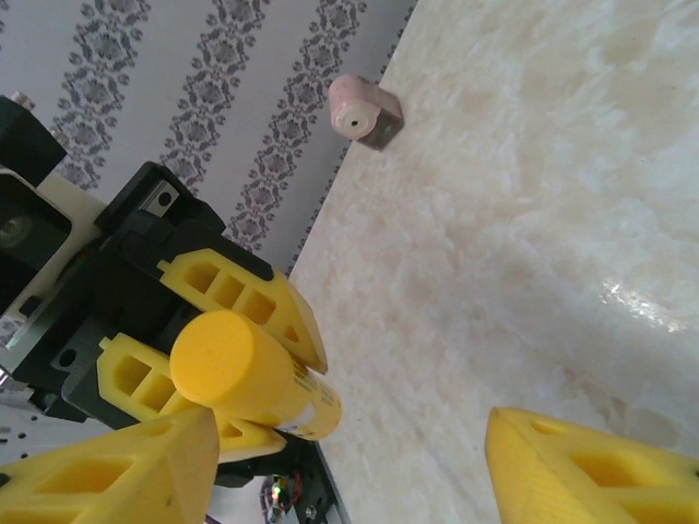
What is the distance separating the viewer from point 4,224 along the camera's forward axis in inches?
4.48

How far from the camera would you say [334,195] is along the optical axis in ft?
2.15

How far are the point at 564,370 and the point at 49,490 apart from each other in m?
0.32

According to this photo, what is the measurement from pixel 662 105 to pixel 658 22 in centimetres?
6.9

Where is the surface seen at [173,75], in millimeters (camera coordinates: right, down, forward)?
(-245, -264, 590)

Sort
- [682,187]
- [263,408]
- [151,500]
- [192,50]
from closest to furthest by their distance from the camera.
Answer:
[151,500] < [263,408] < [682,187] < [192,50]

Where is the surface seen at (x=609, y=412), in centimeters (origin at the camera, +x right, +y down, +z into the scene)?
(16.8, 9.4, 27.4)

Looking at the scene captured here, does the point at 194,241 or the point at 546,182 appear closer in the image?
the point at 194,241

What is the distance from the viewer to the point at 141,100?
0.59 m

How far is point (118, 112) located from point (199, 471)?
631 mm

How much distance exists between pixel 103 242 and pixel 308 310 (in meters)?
0.08

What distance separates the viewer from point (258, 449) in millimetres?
140

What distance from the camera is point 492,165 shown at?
40.8 centimetres

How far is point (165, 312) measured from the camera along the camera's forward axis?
185mm

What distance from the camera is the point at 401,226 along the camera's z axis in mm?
503

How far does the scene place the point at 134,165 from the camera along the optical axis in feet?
2.05

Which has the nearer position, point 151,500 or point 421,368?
point 151,500

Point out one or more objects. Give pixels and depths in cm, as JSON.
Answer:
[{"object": "glue stick", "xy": [235, 366], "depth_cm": 10.9}]
